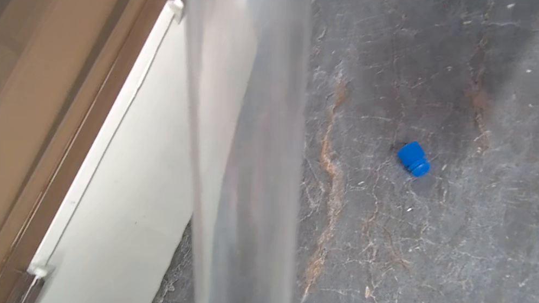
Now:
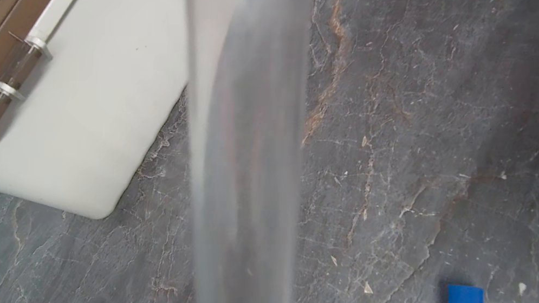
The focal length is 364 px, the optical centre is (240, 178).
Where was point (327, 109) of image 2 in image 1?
[327, 254]
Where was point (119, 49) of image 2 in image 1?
[119, 231]
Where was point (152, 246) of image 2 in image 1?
out of view
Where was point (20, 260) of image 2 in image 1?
out of view
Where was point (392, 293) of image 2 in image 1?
out of view
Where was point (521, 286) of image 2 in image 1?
out of view
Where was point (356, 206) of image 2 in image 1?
out of view
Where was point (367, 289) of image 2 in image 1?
out of view
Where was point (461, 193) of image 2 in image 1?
out of view
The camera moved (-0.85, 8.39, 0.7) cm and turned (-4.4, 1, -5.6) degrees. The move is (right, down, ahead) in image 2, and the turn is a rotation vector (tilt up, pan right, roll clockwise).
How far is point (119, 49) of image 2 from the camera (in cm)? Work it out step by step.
Same point in image 1: (119, 231)
Lens distortion: small, but non-square pixels can throw off triangulation
Depth ≈ 23.3 cm
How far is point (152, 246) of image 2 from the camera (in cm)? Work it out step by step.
Same point in image 1: out of view, so can't triangulate
Depth ≈ 27.6 cm
